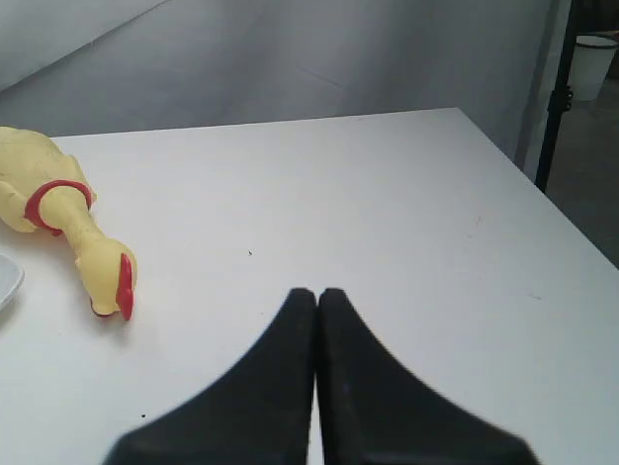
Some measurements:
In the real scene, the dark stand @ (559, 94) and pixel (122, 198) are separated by 79 cm, point to point.
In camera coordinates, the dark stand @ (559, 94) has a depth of 89 cm.
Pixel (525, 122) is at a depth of 94 cm.
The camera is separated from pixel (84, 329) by 36 cm.
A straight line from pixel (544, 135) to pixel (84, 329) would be 93 cm long.
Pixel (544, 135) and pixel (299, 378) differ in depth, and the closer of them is pixel (299, 378).
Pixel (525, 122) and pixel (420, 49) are 27 cm apart.
